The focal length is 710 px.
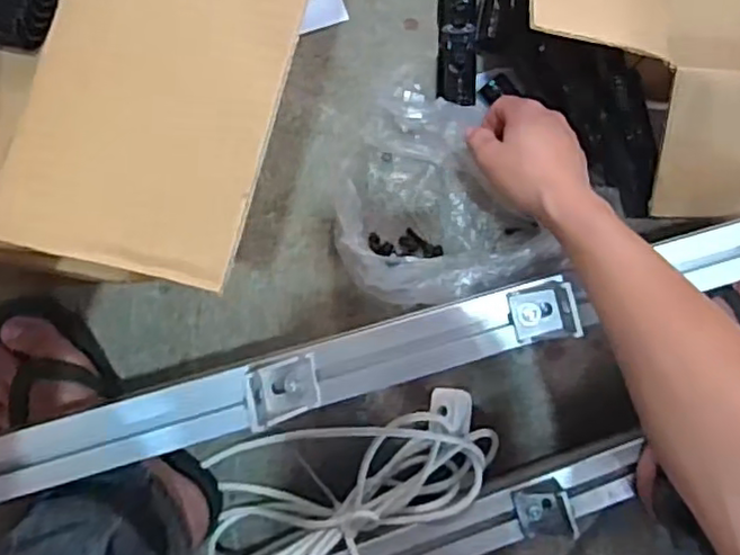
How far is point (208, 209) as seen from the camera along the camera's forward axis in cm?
36.7

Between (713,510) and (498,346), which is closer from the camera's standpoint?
(713,510)

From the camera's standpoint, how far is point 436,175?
64.5cm

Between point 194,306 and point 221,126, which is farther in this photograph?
point 194,306

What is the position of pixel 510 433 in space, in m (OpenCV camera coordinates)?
(0.129, 0.132, 0.658)

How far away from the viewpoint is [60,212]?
38.6cm

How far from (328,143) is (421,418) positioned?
258 millimetres

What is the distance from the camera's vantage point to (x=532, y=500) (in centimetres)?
61.5

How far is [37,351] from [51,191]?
0.284 m

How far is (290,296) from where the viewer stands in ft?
2.193

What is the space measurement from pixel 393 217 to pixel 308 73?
0.162 m

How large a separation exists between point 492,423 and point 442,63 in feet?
1.079

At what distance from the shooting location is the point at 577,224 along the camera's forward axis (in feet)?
1.475

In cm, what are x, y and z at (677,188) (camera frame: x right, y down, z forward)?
(25.4, -7.4, 55.5)

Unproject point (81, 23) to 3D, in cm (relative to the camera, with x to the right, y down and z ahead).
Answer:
(-15.3, -13.9, 38.8)

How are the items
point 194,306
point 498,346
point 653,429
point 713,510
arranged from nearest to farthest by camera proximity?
point 713,510, point 653,429, point 498,346, point 194,306

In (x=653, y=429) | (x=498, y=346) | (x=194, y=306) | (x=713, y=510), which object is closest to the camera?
(x=713, y=510)

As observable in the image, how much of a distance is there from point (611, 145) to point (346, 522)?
376 mm

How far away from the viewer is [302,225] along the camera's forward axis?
2.198 feet

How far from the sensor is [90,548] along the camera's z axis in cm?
49.1

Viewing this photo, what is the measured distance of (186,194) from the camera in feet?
1.216

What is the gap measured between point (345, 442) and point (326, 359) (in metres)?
0.181
